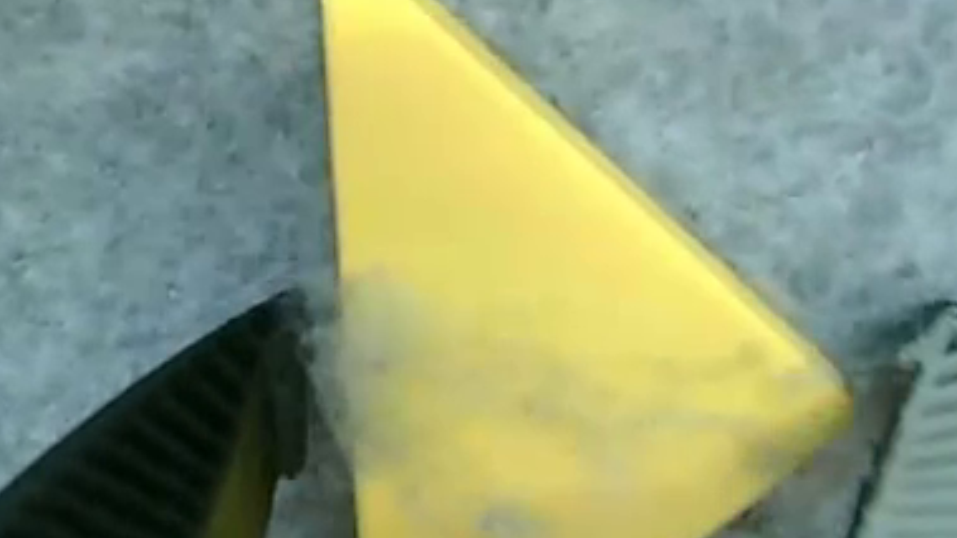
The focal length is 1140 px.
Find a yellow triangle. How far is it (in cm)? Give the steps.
Position in the image: (574, 397)
Edge pixels: (343, 341), (755, 299)
Size in the image = √((755 - 343)² + (341 - 299)²) = 414 px
True size ≈ 3.7 cm
Distance from the camera = focal length × true size / size in the image = 1140 × 3.7 / 414 = 10.2 cm
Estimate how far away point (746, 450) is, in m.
0.10
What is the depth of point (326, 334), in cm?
10.4
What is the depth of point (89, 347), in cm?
10.9
